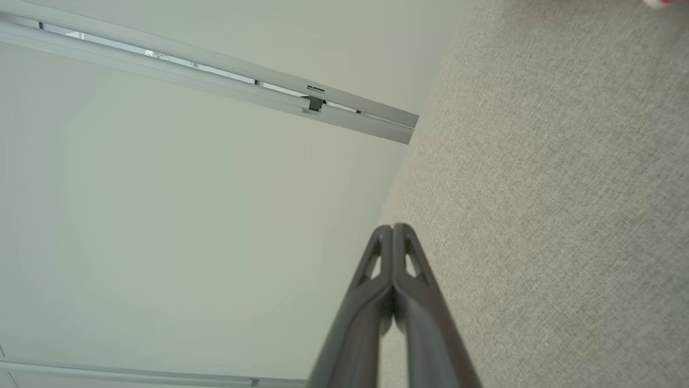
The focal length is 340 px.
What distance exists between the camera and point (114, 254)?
788 millimetres

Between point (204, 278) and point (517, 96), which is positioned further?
point (204, 278)

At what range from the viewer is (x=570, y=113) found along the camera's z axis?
169 mm

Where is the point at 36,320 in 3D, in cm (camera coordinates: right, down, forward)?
(-74.4, 30.6, 84.2)

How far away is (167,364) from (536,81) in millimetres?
1134

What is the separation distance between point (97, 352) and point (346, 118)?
35.34 inches

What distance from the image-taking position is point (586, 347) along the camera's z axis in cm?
13.5

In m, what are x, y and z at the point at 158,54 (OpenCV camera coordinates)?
(-0.318, -0.239, 0.611)

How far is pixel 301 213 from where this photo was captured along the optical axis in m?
0.789

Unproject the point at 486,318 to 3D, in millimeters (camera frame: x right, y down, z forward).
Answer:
(88, 78, 199)

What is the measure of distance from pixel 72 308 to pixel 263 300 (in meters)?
0.442

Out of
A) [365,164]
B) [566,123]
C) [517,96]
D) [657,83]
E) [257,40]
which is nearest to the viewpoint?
[657,83]

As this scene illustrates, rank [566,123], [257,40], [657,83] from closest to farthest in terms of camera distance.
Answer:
1. [657,83]
2. [566,123]
3. [257,40]

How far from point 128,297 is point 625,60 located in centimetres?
101.0

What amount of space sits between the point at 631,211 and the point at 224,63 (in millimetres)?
646

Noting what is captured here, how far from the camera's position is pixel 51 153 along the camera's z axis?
2.202ft

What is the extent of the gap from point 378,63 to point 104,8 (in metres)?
0.457

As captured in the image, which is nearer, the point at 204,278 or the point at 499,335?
the point at 499,335

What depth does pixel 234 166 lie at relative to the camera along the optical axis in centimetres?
72.2

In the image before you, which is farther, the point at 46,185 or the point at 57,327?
the point at 57,327

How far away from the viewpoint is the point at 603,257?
5.31 inches

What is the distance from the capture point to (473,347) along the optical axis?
205 millimetres

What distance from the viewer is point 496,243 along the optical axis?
203mm
